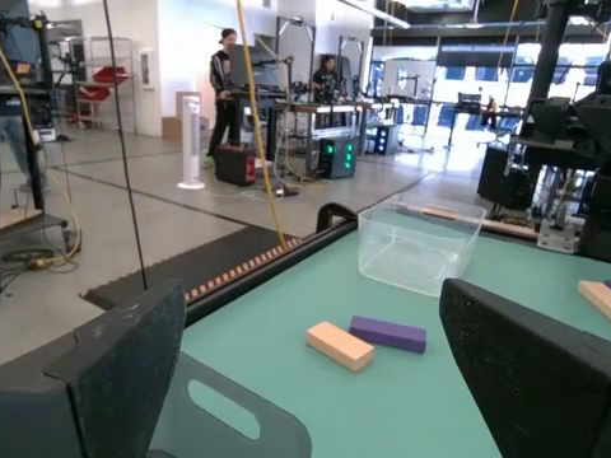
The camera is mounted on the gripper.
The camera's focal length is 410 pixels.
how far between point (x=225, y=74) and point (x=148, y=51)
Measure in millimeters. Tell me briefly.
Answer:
A string stretched from point (x=225, y=74) to point (x=148, y=51) would measure 1956 millimeters.
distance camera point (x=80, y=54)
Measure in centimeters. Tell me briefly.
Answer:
Point (x=80, y=54) lies at roughly 516.1 centimeters from the camera.
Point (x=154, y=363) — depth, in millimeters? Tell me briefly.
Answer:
From where the picture was taken, point (x=154, y=363) is about 83 millimeters away.
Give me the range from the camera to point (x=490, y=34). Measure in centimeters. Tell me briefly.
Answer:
The distance between the lens and point (x=490, y=34) is 454.5 centimeters.
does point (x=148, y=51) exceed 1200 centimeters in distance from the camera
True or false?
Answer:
false
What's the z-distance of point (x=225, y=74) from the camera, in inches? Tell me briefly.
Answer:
From the viewpoint of this photo, point (x=225, y=74) is 164.0 inches away.
